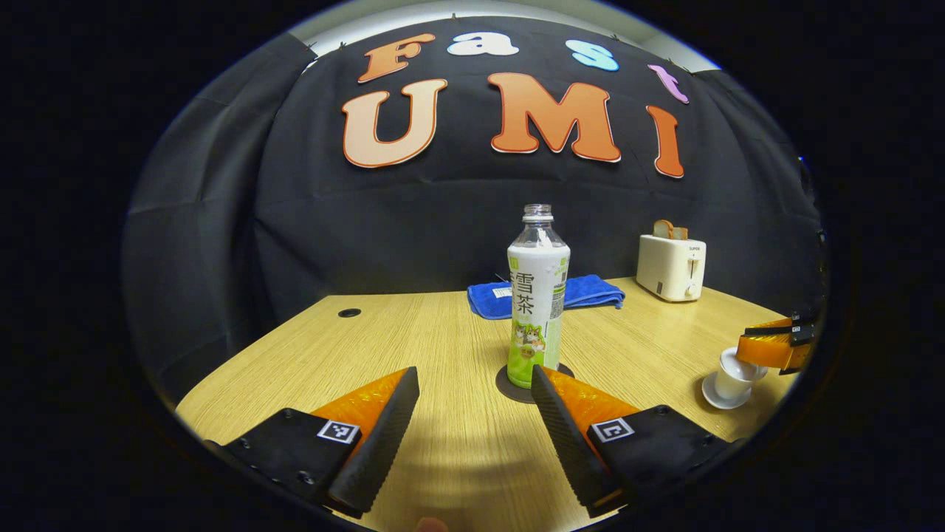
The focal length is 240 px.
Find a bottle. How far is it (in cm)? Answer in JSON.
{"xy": [540, 252], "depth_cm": 17.6}
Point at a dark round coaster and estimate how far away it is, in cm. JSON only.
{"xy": [520, 394], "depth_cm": 20.4}
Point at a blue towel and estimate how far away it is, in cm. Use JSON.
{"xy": [588, 292], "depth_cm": 43.2}
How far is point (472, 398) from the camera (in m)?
0.205
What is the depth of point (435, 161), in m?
0.466
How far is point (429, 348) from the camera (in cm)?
31.2
